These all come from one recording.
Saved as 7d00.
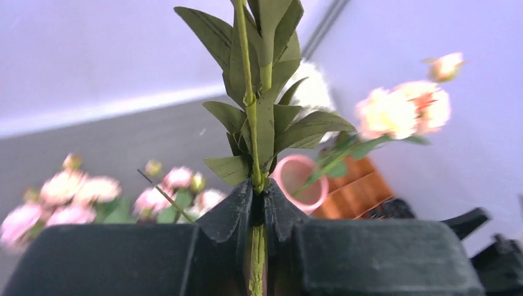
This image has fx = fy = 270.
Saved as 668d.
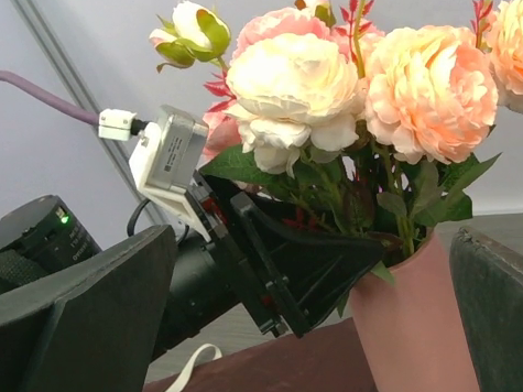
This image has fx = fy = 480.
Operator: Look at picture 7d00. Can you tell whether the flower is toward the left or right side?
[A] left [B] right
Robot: [A]
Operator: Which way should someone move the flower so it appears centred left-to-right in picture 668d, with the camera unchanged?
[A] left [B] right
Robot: [A]
